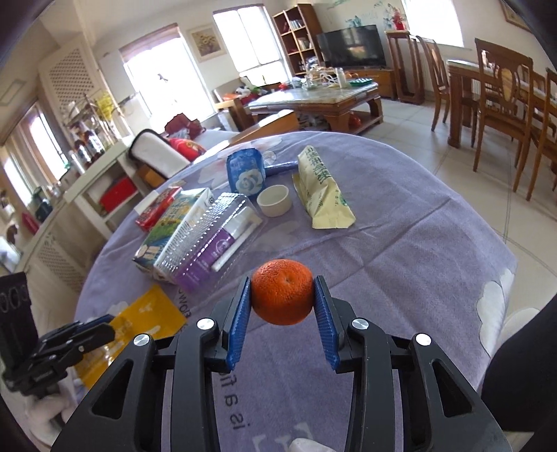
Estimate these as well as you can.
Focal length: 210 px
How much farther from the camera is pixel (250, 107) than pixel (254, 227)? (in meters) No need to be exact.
by 2.2 m
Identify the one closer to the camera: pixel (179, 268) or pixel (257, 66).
Should be pixel (179, 268).
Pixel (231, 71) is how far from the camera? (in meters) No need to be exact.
It's about 2.9 m away.
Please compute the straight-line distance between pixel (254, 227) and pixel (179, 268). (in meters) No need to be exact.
My estimate is 0.1 m.
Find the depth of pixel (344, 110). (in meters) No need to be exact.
About 1.6 m from the camera.
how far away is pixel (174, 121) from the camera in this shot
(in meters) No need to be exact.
The camera is 2.3 m from pixel (174, 121).
